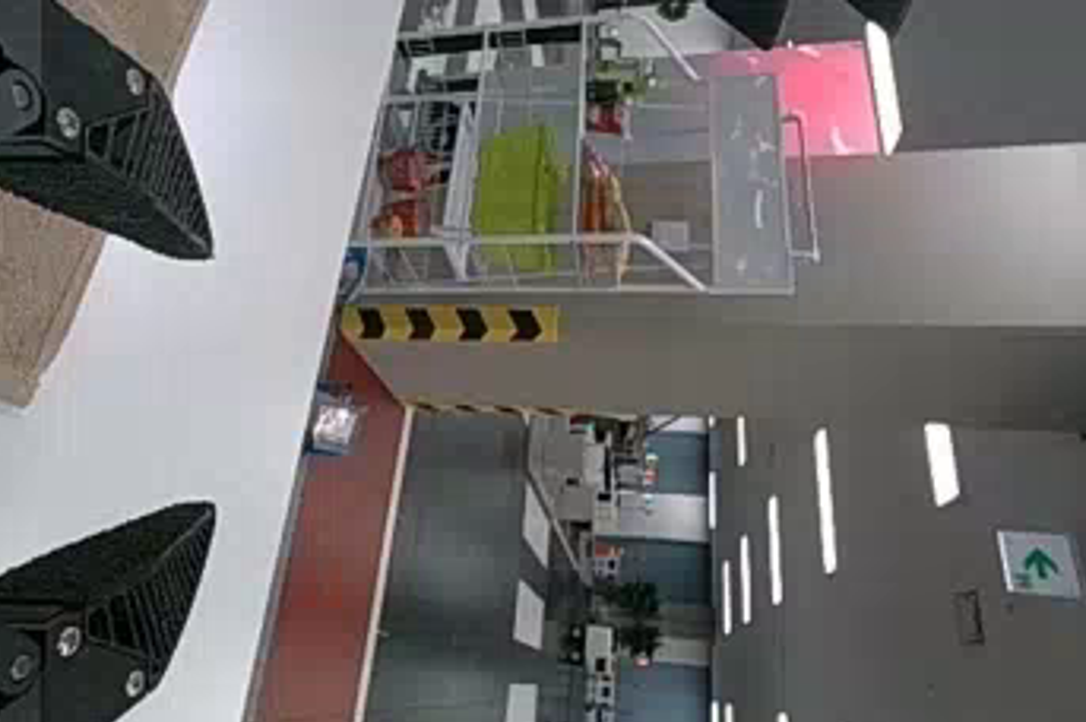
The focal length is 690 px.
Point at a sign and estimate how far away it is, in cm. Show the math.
Location: (1040, 571)
Edges: (1040, 533), (1040, 593)
Size in the image = 593 - 533 = 60 px
Real size ≈ 22.0 cm
Depth = focal length · real size / size in the image = 690 · 22.0 / 60 = 253.0 cm
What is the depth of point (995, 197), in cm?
216.4
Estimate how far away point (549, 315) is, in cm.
235.1
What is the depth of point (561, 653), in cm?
1004.9
